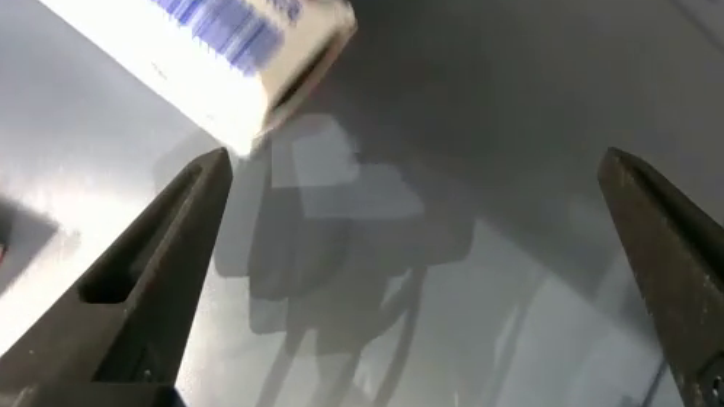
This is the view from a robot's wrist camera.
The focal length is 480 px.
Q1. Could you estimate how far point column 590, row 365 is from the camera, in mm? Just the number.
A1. 221

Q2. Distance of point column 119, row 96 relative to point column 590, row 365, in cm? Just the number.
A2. 22.6

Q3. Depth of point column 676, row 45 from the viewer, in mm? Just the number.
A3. 250

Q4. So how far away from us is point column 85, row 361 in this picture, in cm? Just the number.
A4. 7.1

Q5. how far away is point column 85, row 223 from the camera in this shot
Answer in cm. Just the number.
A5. 16.7

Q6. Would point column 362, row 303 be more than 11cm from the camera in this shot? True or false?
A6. True.

